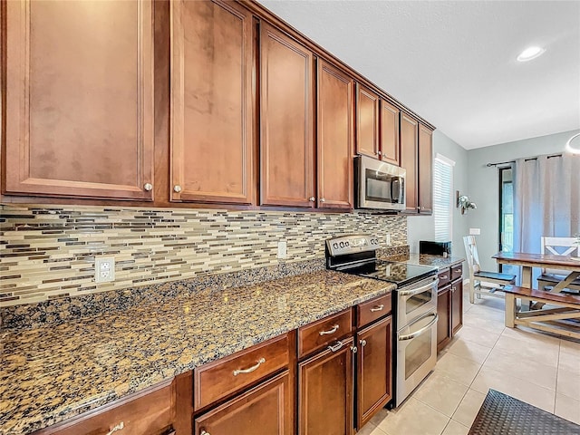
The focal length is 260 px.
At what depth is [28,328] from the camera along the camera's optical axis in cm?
101

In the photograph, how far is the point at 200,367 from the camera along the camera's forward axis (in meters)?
0.87

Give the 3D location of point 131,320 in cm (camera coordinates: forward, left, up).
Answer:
(111, 67, -43)

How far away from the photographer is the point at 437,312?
228 centimetres

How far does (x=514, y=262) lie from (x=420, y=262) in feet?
4.77

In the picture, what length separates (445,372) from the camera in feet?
7.47

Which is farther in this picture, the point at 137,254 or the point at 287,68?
the point at 287,68

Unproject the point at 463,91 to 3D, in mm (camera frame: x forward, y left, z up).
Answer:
(2580, -1700, 1230)

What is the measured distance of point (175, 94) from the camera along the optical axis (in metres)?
1.10

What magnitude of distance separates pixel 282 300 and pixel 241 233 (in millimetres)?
520

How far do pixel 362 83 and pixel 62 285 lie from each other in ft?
7.45

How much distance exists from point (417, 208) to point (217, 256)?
2.19 metres

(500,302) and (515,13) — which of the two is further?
(500,302)

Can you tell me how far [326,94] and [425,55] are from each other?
87 centimetres

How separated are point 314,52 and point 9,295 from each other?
6.50 ft

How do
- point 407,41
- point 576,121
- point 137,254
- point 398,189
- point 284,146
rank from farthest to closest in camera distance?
point 576,121
point 398,189
point 407,41
point 284,146
point 137,254

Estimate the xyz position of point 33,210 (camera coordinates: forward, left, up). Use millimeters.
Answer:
(1051, 1021, 27)

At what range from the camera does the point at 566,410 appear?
1.83 metres

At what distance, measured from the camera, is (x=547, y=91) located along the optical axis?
2617 millimetres

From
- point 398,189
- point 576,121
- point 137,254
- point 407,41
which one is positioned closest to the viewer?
point 137,254

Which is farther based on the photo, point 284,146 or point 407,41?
point 407,41

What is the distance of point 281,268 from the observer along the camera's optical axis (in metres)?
1.88

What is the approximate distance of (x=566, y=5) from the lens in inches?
60.9
